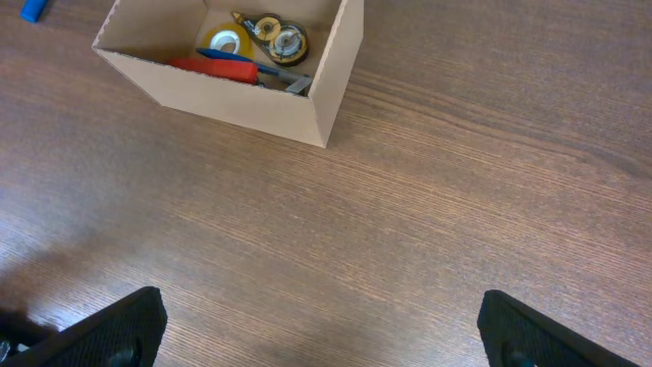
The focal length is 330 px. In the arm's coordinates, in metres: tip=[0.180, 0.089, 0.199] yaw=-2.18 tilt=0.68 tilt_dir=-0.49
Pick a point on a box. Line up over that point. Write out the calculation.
Box: pixel (153, 31)
Spot straight below the gripper: (347, 279)
Error right in the picture ≈ -0.184 m
Error up in the picture ≈ 0.232 m
Picture right, in the arm's axes = (cos(yaw), sin(yaw)) = (cos(-2.18), sin(-2.18)) = (-0.572, -0.820)
Picture up, in the arm's axes = (-sin(yaw), cos(yaw)) = (0.820, -0.572)
Move = error right × picture right + error up × picture up = -0.184 × (-0.572, -0.820) + 0.232 × (0.820, -0.572) = (0.295, 0.018) m
New position = tip + move = (0.180, 0.089) + (0.295, 0.018) = (0.475, 0.107) m
Length of the move = √(0.295² + 0.018²) = 0.296 m
Already lined up (within 0.02 m)? 0.296 ≥ 0.02, so no
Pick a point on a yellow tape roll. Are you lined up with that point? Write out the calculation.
Yellow tape roll: pixel (246, 51)
Spot straight below the gripper: (347, 279)
Error right in the picture ≈ -0.106 m
Error up in the picture ≈ 0.236 m
Picture right, in the arm's axes = (cos(yaw), sin(yaw)) = (cos(-2.18), sin(-2.18)) = (-0.572, -0.820)
Picture up, in the arm's axes = (-sin(yaw), cos(yaw)) = (0.820, -0.572)
Move = error right × picture right + error up × picture up = -0.106 × (-0.572, -0.820) + 0.236 × (0.820, -0.572) = (0.254, -0.048) m
New position = tip + move = (0.180, 0.089) + (0.254, -0.048) = (0.434, 0.041) m
Length of the move = √(0.254² + (-0.048)²) = 0.258 m
Lined up (within 0.02 m)? 0.258 ≥ 0.02, so no
